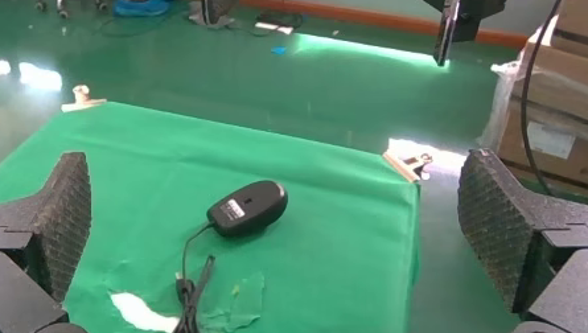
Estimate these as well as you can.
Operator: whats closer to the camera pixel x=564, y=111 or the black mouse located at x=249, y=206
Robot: black mouse located at x=249, y=206
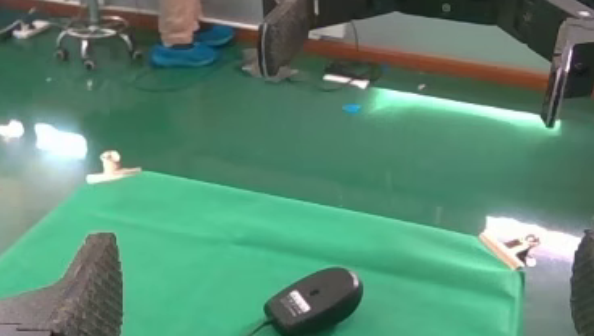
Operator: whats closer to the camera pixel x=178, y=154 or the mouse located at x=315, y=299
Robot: mouse located at x=315, y=299
